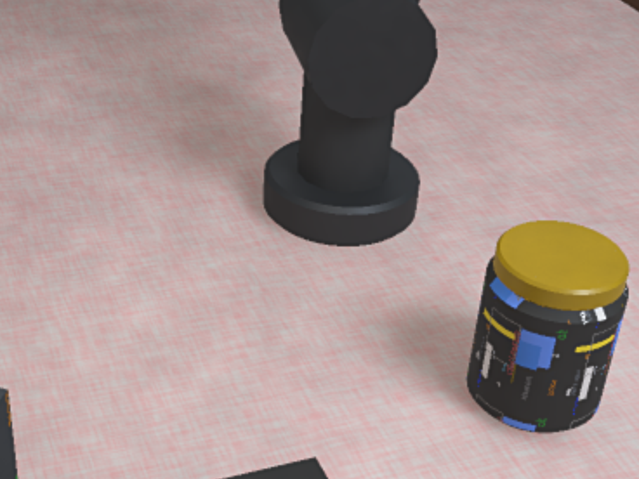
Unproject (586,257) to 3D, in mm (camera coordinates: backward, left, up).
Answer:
(-710, -159, -11)

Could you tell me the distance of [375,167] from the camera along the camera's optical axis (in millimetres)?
904

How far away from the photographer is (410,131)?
42.28 inches

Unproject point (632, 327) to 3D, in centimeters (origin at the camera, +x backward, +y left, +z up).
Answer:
(-84.2, -22.3, -6.2)

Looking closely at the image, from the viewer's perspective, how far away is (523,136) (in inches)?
42.51

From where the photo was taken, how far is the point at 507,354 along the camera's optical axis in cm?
71.3

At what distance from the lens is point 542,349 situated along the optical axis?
69.9 cm

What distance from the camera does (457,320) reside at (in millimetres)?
835

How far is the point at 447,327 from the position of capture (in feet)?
2.714

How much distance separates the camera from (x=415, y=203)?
0.930 m

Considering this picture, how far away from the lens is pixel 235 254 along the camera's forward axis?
2.908 ft

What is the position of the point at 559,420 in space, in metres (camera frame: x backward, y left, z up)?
(-0.728, -0.148, -0.112)
